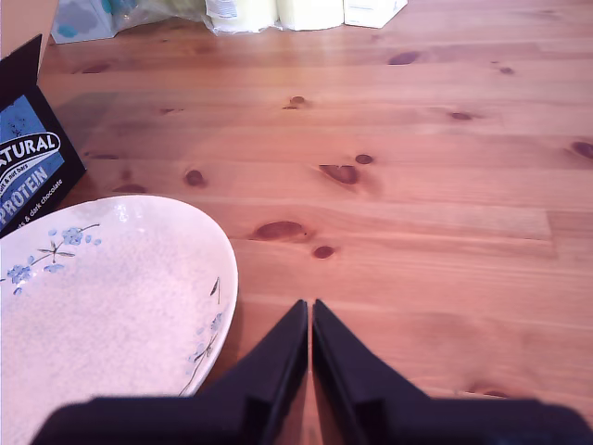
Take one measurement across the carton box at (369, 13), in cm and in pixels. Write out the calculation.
True span ≈ 7.1 cm
Opposite edges: (345, 13), (397, 13)
Span in pixels = 397 − 345 = 52 px
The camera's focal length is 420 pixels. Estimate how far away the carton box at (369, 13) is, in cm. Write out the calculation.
Depth = focal length × true span / span in pixels = 420 × 7.1 / 52 = 57.3 cm
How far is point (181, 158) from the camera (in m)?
0.398
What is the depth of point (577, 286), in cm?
24.7
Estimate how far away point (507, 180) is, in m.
0.319
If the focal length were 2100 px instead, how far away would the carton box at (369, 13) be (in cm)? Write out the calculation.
Depth = focal length × true span / span in pixels = 2100 × 7.1 / 52 = 286.7 cm
